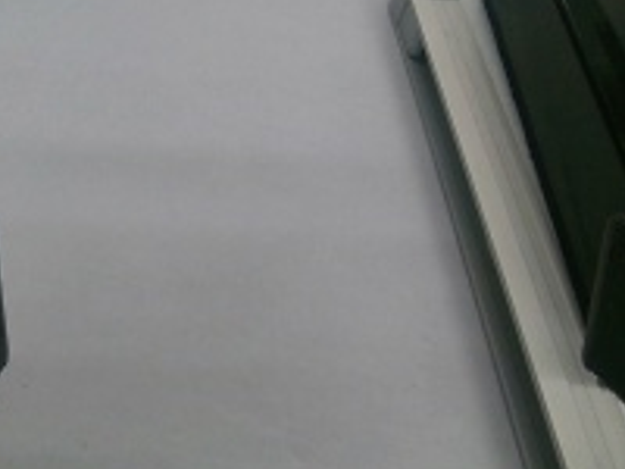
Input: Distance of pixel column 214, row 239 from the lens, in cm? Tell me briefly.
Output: The camera is separated from pixel column 214, row 239 by 16.0 cm.
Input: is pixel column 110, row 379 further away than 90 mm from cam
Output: yes
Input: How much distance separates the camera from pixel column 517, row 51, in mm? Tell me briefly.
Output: In this image, the depth of pixel column 517, row 51 is roughly 195 mm.
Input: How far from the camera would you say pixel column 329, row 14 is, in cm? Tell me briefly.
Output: The estimated depth of pixel column 329, row 14 from the camera is 21.9 cm.
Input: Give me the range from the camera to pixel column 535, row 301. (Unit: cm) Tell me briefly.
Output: The camera sees pixel column 535, row 301 at a depth of 15.7 cm.
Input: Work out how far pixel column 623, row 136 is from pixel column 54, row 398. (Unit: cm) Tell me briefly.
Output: distance from pixel column 623, row 136 to pixel column 54, row 398 is roughly 13.1 cm
